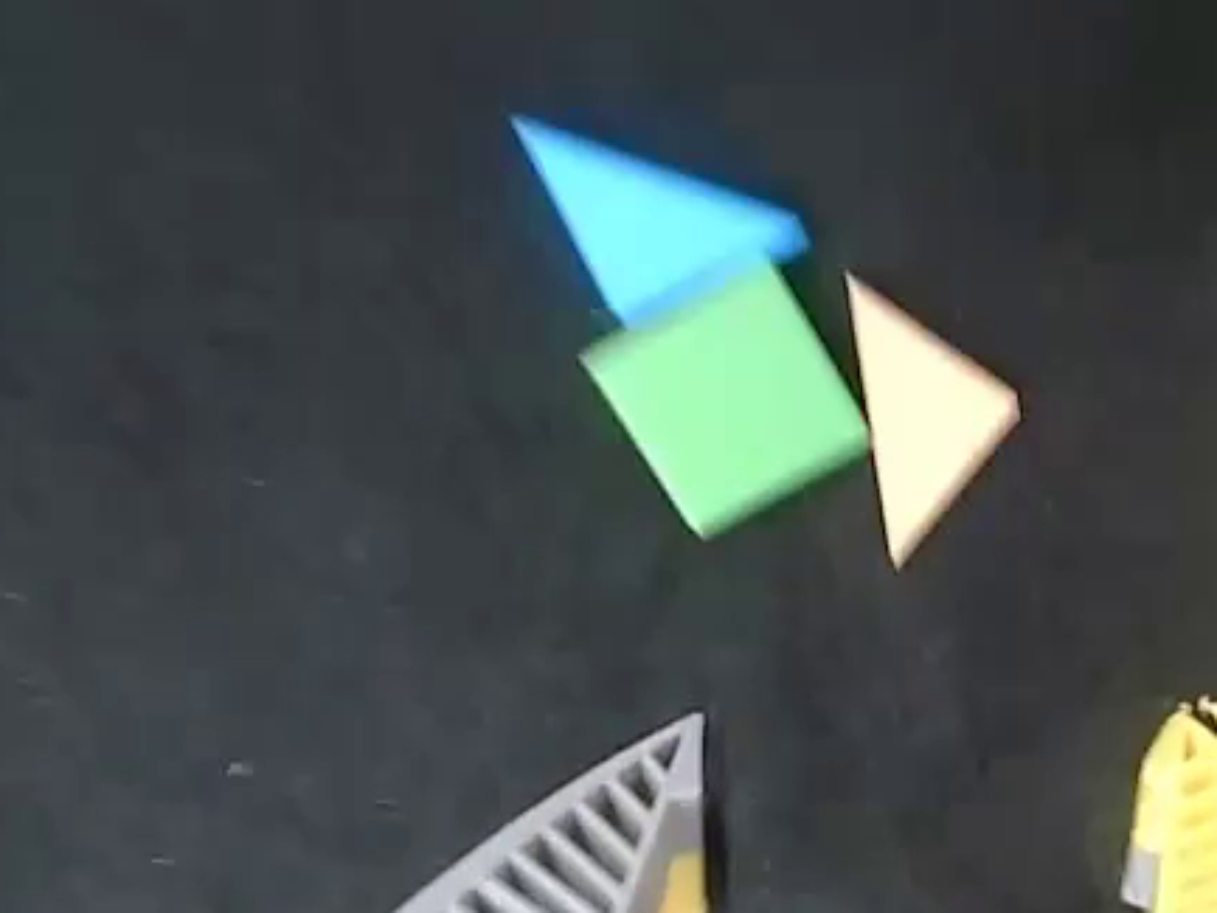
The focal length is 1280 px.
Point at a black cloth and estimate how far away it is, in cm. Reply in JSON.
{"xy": [254, 608], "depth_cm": 22.9}
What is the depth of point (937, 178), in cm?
20.1
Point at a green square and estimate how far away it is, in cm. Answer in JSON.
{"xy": [732, 397], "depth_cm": 20.4}
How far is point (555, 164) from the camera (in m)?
0.195
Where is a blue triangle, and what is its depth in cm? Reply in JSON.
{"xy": [653, 209], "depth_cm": 19.6}
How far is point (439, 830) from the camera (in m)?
0.244
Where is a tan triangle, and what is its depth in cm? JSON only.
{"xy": [926, 425], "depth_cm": 21.0}
